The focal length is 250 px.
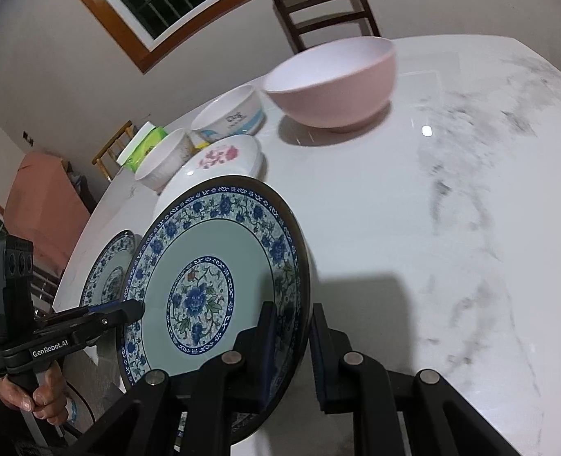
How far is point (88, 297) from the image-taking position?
0.337m

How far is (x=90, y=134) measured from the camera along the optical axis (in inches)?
59.08

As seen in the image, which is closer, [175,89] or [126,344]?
[126,344]

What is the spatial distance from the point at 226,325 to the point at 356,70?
0.214 m

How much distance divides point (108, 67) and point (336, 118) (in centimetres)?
165.3

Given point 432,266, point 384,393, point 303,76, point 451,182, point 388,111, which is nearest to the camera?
point 384,393

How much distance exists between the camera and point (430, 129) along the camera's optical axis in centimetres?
20.9

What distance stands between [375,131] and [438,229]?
0.137m

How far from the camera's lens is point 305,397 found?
0.434 ft

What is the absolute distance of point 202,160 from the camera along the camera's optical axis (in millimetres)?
352

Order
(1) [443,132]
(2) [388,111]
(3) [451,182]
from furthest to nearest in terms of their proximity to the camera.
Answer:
1. (2) [388,111]
2. (1) [443,132]
3. (3) [451,182]

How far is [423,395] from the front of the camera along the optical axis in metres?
0.053

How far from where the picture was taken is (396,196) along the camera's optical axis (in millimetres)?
186

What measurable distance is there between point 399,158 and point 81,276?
664mm

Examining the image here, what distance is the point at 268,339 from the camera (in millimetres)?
89

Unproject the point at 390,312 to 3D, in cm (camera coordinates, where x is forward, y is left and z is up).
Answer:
(14.0, -6.8, -5.2)

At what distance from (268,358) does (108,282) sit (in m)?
0.379

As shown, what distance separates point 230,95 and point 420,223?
0.360 meters

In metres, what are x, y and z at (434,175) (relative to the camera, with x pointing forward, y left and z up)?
(0.179, -0.128, 0.046)

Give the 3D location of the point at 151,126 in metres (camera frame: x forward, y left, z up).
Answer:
(0.551, 0.332, 0.265)

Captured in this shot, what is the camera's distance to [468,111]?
19.8 cm

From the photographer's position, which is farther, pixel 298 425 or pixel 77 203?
pixel 77 203

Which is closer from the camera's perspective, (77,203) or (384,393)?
(384,393)
